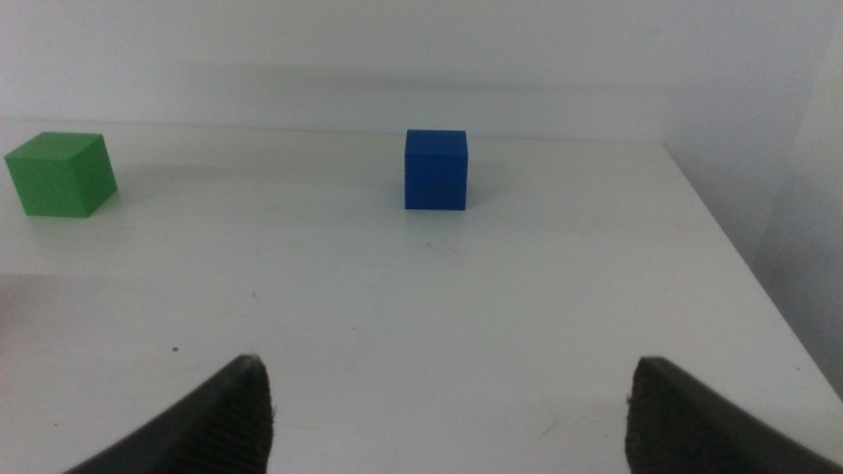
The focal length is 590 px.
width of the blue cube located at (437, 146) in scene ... 4.9 centimetres.
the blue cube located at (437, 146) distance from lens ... 47.7 centimetres.
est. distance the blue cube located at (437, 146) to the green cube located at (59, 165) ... 28.9 centimetres.
